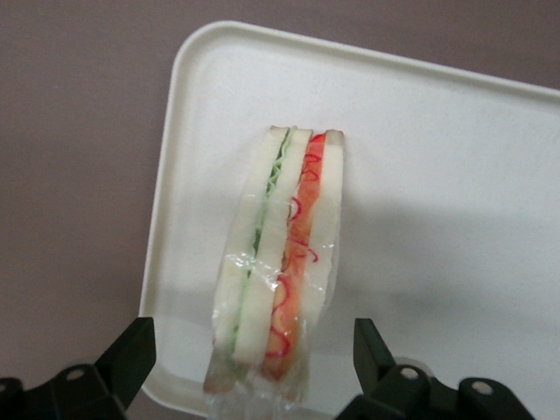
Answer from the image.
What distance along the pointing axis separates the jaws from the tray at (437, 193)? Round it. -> 6 centimeters.
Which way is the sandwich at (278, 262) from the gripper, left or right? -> Right.
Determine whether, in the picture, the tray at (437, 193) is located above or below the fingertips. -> Above.
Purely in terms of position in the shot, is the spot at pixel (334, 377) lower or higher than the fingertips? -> Lower.
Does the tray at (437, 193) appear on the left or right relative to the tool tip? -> Right.
